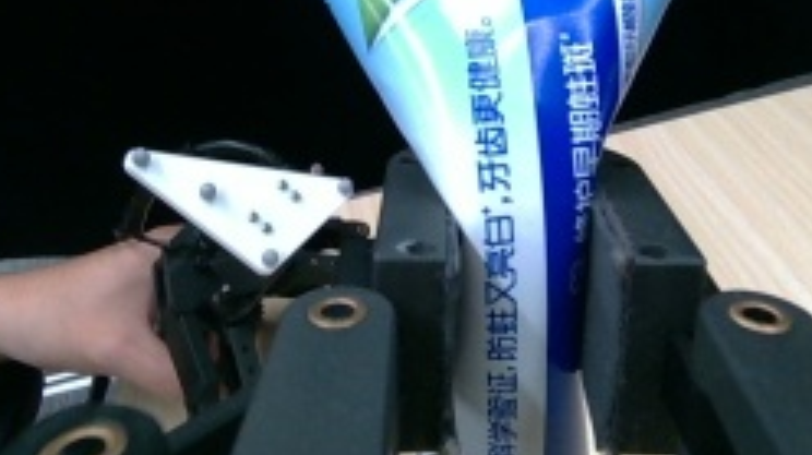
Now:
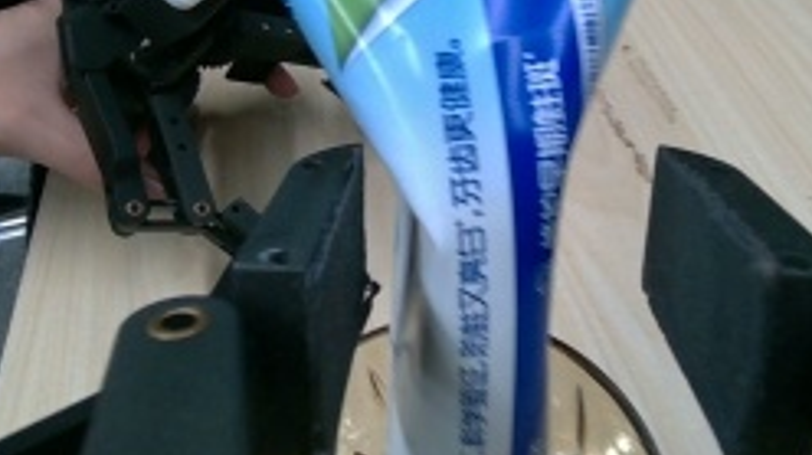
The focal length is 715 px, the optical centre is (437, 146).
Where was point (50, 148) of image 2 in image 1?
[141, 370]
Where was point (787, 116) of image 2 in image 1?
hidden
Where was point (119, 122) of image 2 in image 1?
[203, 352]
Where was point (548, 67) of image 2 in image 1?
moved
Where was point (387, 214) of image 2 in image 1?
hidden
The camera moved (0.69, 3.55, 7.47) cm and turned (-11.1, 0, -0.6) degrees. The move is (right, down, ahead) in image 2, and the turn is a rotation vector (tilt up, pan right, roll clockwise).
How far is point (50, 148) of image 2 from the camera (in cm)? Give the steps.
Match in image 1: (141, 370)
Lens distortion: small
Corrected for the turn = (141, 370) rotated by (11.1, 0, 0.6) degrees = (151, 222)
Parallax in x = 151 − 50 = 101 px
Pixels from centre = 151 − 437 = -286 px
Depth = (focal length × move right − pixels from centre × move ahead) / parallax = (715 × 0.69 − (-286) × 7.47) / 101 = (493.35 − (-2136.42)) / 101 = 2629.77 / 101 = 26.0 cm
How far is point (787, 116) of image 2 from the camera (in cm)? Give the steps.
Match in image 1: hidden, so can't triangulate
Depth ≈ 30.4 cm
